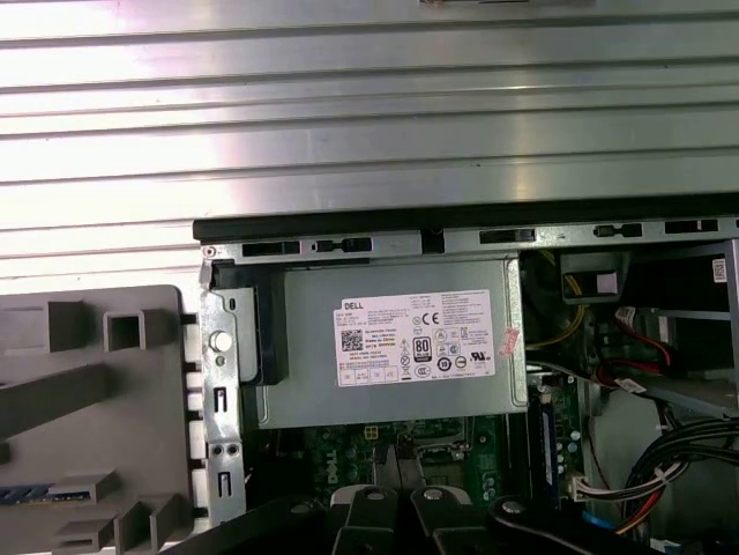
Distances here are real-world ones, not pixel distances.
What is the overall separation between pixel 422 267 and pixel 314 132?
0.214 metres

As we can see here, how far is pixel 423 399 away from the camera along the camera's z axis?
0.224 m

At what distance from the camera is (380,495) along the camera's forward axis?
0.111 m

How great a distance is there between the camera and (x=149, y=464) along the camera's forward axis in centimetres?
36.7

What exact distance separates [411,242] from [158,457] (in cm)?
29.2

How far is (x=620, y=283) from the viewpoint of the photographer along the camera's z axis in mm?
230

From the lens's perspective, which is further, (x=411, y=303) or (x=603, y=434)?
(x=603, y=434)

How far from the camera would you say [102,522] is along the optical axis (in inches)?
14.03

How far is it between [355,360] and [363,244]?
56 millimetres

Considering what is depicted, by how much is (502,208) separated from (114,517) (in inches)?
14.90

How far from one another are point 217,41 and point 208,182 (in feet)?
0.399

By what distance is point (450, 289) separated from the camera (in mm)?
225

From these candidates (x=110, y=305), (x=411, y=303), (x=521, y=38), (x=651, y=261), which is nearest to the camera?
(x=411, y=303)

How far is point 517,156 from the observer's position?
15.37 inches

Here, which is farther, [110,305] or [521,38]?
[521,38]

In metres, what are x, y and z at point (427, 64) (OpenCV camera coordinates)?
(0.050, -0.188, 0.391)

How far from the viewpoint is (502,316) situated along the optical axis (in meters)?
0.226

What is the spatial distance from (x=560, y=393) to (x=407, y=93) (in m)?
0.281

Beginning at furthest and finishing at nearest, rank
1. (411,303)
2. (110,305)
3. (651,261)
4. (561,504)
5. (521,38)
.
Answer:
(521,38) → (110,305) → (561,504) → (651,261) → (411,303)

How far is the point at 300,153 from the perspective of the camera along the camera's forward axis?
385 millimetres

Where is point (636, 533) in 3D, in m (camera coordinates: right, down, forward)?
(0.187, 0.176, 0.317)

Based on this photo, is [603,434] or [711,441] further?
[603,434]

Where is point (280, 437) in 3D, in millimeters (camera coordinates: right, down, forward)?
(-61, 104, 307)
